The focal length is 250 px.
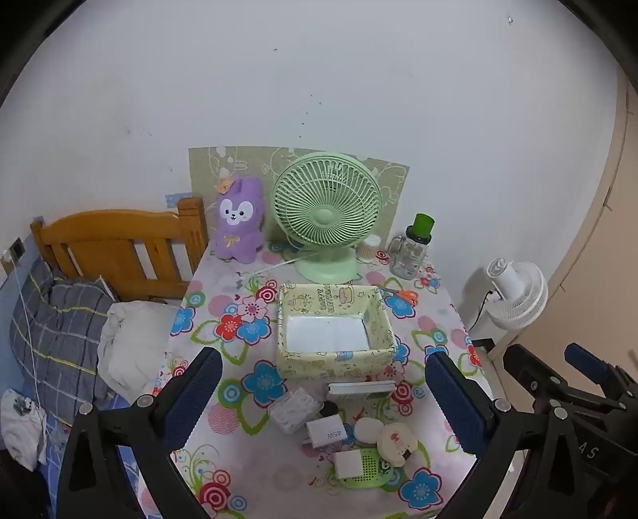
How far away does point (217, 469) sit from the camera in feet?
0.902

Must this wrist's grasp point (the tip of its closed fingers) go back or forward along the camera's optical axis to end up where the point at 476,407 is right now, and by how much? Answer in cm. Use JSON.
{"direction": "back", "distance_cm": 6.6}

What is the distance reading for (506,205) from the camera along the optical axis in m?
0.674

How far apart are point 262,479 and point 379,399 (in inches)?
10.05

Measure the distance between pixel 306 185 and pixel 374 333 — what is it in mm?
307

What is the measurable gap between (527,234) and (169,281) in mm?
1449

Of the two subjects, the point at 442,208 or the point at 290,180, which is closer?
the point at 290,180

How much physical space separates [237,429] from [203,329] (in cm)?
22.4

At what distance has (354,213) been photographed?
438mm

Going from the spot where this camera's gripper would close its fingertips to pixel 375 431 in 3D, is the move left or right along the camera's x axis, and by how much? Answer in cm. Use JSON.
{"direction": "right", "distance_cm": 9.0}

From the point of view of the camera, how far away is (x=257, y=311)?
1.735 feet

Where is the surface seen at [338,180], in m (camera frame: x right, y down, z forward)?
(0.029, -0.172, 0.402)

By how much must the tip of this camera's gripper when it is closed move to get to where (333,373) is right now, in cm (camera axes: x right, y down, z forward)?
(2.0, 13.2, 28.2)

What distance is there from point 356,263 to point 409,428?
0.454 m

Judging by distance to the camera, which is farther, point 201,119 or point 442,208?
point 442,208

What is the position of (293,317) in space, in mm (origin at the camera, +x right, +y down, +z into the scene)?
(-61, 80, 514)

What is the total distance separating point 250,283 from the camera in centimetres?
58.7

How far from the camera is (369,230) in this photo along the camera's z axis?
19.39 inches

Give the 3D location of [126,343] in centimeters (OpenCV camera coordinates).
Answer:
(-49.0, 16.0, 45.2)

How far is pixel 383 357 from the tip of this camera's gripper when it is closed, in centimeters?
29.9

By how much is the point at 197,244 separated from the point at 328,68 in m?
0.600

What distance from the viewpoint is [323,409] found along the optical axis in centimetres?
38.4

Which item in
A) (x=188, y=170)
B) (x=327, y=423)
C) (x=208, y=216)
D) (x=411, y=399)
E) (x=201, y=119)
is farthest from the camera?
(x=208, y=216)

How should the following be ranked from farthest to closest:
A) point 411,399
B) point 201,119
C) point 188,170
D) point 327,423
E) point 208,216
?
point 208,216 > point 188,170 > point 201,119 > point 411,399 > point 327,423

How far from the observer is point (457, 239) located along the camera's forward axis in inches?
30.37

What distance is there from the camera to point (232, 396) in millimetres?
378

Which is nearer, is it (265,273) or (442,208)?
(265,273)
